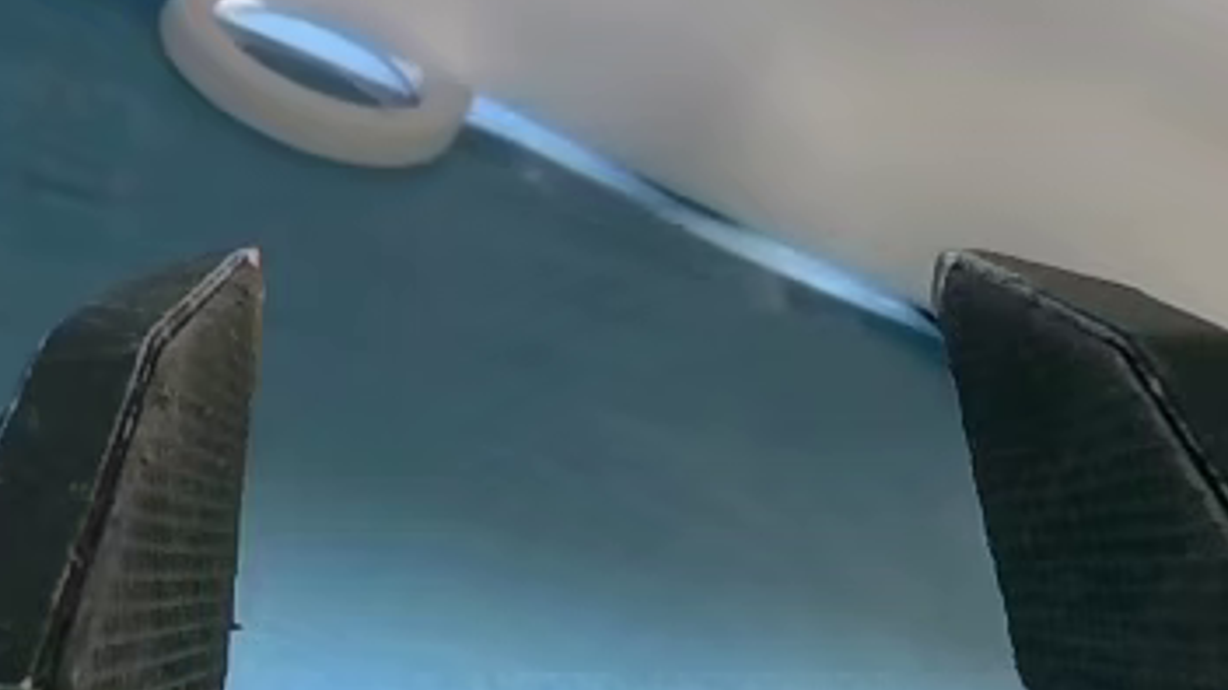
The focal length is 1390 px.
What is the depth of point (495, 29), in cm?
43.7
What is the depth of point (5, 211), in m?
0.314
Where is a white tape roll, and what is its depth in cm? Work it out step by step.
Location: (362, 134)
Opposite edges: (161, 23), (447, 146)
Apparent span = √((447 − 161)² + (146 − 23)²) = 311 px
True span ≈ 9.3 cm
Distance from the camera = focal length × true span ÷ apparent span = 1390 × 9.3 ÷ 311 = 41.6 cm
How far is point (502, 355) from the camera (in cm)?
35.2
